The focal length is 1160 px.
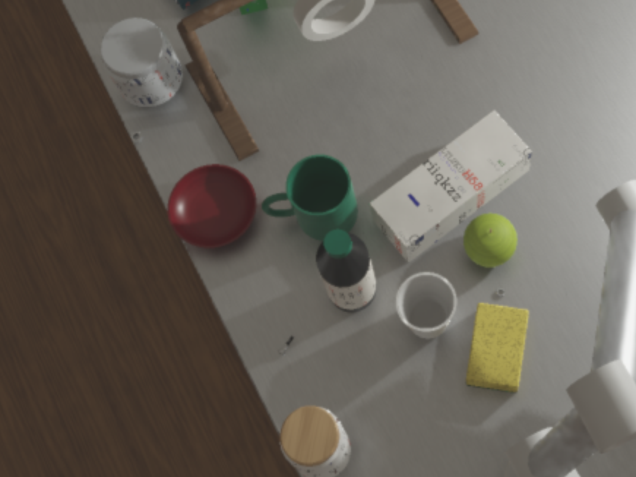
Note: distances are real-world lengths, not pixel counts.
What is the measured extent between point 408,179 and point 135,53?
15.15 inches

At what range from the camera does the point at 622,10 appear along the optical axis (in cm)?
154.9

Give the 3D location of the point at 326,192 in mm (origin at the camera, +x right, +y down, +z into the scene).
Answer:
(11, -60, 1510)

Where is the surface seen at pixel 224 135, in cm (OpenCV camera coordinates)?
(-12.3, -13.6, 155.1)

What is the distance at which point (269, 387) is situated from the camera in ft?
4.73

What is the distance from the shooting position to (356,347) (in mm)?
1444

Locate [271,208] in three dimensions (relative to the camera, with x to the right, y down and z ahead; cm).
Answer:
(-5.8, -3.8, 146.7)

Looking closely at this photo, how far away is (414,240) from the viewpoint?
141.2cm

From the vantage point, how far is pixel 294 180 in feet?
4.75

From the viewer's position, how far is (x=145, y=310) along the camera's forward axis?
7.011 ft

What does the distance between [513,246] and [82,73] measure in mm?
1177

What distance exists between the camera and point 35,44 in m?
2.34

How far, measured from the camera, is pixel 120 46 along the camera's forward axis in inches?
59.40

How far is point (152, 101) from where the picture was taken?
5.131ft

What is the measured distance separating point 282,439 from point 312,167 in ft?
1.14

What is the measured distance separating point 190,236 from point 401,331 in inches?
11.60

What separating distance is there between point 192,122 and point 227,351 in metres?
0.63
